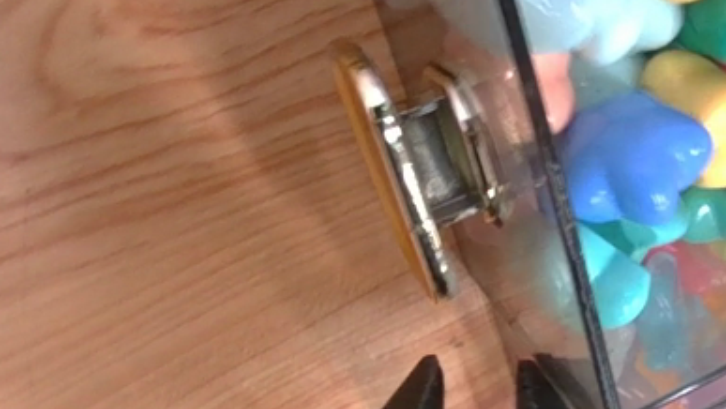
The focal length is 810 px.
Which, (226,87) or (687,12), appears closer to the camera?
(687,12)

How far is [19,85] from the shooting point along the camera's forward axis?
0.140m

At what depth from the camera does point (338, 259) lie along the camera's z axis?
0.161 meters

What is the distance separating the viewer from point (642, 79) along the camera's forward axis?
0.406 feet

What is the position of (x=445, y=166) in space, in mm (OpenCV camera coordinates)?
(12, -5, 116)

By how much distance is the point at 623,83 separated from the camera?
0.123 meters

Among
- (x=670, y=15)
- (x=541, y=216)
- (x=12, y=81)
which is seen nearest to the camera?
(x=541, y=216)

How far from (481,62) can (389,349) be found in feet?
0.284

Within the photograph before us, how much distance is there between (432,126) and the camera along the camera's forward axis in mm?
114

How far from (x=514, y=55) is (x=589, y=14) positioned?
0.033m

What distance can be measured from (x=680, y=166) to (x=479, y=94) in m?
0.034

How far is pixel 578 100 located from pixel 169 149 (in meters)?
0.071

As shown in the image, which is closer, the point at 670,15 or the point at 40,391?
the point at 670,15

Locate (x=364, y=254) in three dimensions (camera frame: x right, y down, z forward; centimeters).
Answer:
(0.1, 1.0, 16.2)

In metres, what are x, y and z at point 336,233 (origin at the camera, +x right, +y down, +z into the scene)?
(-0.005, 0.006, 0.159)

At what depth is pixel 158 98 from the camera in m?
0.145

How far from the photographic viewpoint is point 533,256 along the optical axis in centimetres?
10.9

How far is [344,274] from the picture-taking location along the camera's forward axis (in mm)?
162

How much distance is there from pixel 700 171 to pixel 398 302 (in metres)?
0.071

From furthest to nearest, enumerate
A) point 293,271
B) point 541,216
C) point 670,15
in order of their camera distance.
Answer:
point 293,271 > point 670,15 > point 541,216

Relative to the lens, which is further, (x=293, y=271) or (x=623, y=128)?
(x=293, y=271)

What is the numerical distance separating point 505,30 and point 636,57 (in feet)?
0.154

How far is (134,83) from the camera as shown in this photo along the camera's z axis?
0.470 feet
